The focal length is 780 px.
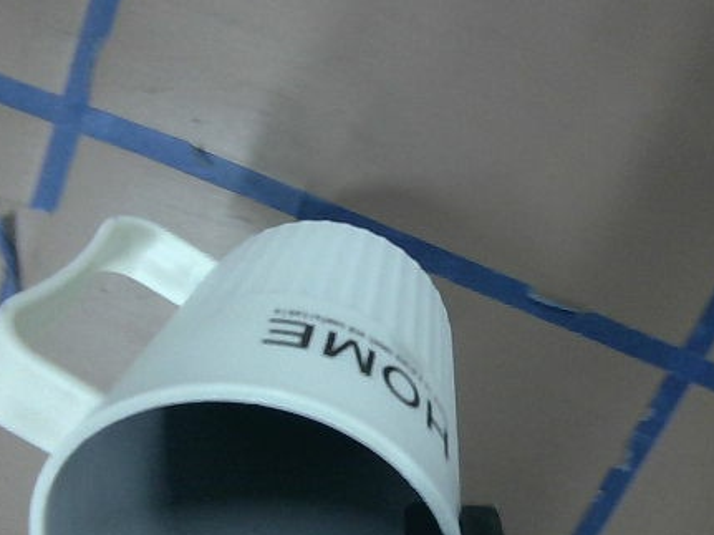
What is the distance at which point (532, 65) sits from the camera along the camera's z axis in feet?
0.861

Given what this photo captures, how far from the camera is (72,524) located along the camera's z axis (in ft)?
0.527

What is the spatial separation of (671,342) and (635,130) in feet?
0.263

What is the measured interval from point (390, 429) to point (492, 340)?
157 mm

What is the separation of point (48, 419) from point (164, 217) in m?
0.128

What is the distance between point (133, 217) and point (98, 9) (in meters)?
0.073

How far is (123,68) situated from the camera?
281 mm

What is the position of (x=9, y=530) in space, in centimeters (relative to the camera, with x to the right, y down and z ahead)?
(-14.9, 11.3, 33.9)

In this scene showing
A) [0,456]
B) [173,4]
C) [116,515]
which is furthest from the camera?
[0,456]

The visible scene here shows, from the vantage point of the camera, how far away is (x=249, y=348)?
148 mm

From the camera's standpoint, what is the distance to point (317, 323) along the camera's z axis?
0.158 m

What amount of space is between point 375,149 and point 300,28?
0.048m

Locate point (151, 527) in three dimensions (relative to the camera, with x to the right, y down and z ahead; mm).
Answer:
(-48, 61, 185)

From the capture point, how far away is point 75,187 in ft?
0.966

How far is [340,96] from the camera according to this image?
0.897 ft

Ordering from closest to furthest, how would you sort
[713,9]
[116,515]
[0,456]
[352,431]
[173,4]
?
[352,431] < [116,515] < [713,9] < [173,4] < [0,456]

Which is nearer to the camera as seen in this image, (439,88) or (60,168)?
(439,88)

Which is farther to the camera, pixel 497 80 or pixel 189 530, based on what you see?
pixel 497 80

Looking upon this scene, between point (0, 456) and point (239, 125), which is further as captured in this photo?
point (0, 456)

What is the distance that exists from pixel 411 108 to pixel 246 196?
0.069m

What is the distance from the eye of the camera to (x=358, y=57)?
0.883ft

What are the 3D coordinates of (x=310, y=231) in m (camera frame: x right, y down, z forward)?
(-0.012, -0.009, 0.200)

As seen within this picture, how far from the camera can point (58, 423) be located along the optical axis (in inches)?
6.91
